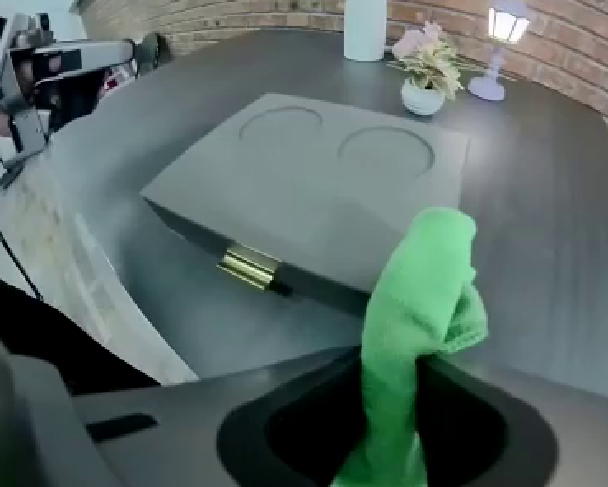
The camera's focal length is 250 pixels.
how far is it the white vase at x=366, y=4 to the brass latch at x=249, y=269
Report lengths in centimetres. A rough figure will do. 55
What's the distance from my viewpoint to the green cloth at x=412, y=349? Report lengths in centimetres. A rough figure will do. 9
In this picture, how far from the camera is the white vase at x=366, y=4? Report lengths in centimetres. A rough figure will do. 37
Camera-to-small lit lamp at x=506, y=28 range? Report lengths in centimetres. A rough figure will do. 22
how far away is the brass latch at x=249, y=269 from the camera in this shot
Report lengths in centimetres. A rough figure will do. 17
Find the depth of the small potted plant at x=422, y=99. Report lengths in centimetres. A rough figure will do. 27
